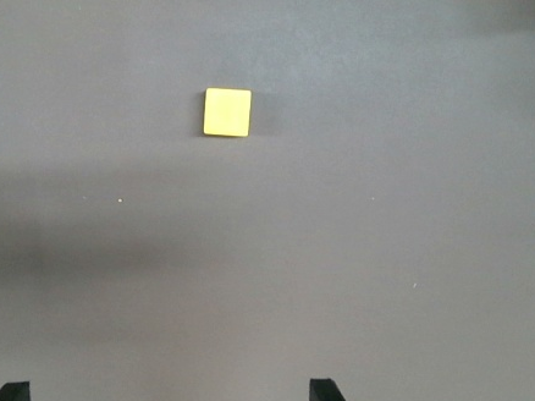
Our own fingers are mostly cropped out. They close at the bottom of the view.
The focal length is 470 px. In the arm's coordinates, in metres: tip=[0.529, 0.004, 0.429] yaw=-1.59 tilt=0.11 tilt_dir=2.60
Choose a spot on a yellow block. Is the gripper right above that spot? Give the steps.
Yellow block: pixel (227, 105)
Spot straight below the gripper: (209, 190)
Error right in the image ≈ 0.022 m
Error up in the image ≈ 0.101 m
Image right, in the arm's axes = (cos(yaw), sin(yaw)) = (cos(-1.59), sin(-1.59)) = (-0.019, -1.000)
Image up, in the arm's axes = (-sin(yaw), cos(yaw)) = (1.000, -0.019)
Move = error right × image right + error up × image up = 0.022 × (-0.019, -1.000) + 0.101 × (1.000, -0.019) = (0.101, -0.024) m
Goal = tip + move = (0.529, 0.004) + (0.101, -0.024) = (0.630, -0.020) m
Length of the move = √(0.101² + (-0.024)²) = 0.104 m
Lined up (within 0.02 m)? 0.104 ≥ 0.02, so no
